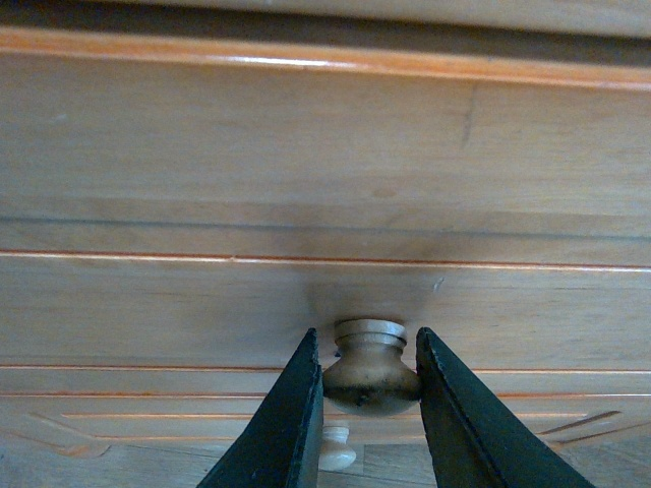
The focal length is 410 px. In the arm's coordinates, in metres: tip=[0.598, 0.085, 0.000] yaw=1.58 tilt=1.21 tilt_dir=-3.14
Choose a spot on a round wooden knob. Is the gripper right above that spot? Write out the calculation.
Round wooden knob: at (371, 375)
Where the gripper would land: (358, 339)
Error right in the picture ~ 0.002 m
Error up in the picture ~ -0.012 m
Picture right, in the arm's axes = (cos(yaw), sin(yaw)) = (cos(1.58), sin(1.58)) = (-0.009, 1.000)
Picture up, in the arm's axes = (-sin(yaw), cos(yaw)) = (-1.000, -0.009)
Move = error right * picture right + error up * picture up = 0.002 * (-0.009, 1.000) + (-0.012) * (-1.000, -0.009) = (0.012, 0.002) m
New position = tip + move = (0.598, 0.085) + (0.012, 0.002) = (0.610, 0.087) m
Distance to move = sqrt(0.012**2 + 0.002**2) = 0.012 m
Lined up (within 0.02 m)? 0.012 < 0.02, so yes
